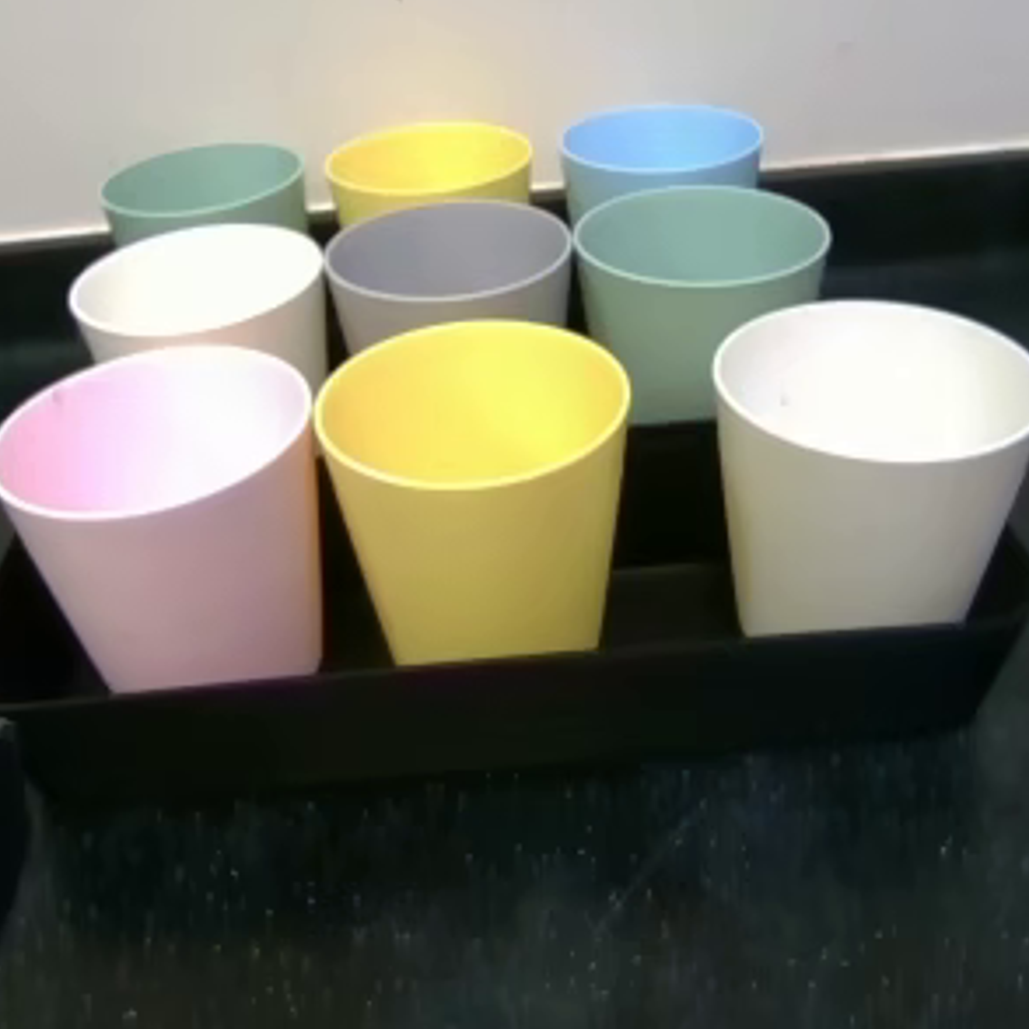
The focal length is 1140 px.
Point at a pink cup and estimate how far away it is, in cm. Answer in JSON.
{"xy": [204, 586], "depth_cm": 27.2}
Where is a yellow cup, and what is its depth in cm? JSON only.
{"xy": [470, 414], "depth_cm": 32.8}
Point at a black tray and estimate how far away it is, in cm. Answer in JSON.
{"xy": [680, 691], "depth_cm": 28.9}
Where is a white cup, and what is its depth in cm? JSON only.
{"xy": [883, 400], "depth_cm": 33.1}
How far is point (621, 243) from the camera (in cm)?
42.1
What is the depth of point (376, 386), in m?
0.314
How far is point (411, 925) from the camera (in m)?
0.264
